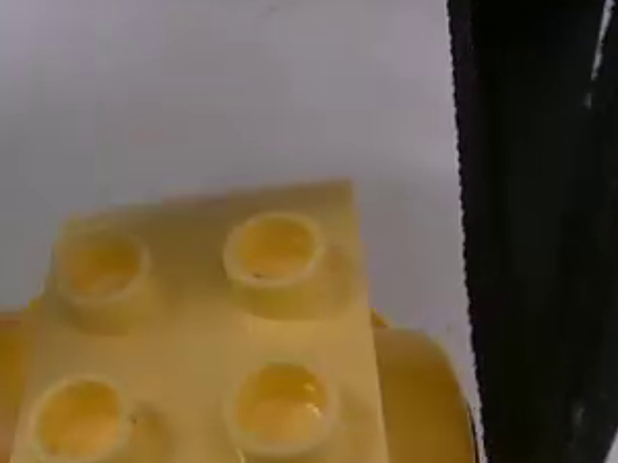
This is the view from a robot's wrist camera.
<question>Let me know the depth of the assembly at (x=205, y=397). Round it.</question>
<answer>7 cm or so.</answer>
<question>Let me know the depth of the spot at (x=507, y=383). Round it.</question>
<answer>8 cm or so.</answer>
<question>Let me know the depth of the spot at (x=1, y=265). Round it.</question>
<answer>13 cm or so.</answer>
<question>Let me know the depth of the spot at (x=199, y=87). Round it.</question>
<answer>17 cm or so.</answer>
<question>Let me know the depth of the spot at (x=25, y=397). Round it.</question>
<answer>7 cm or so.</answer>
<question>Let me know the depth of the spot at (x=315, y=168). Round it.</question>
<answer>16 cm or so.</answer>
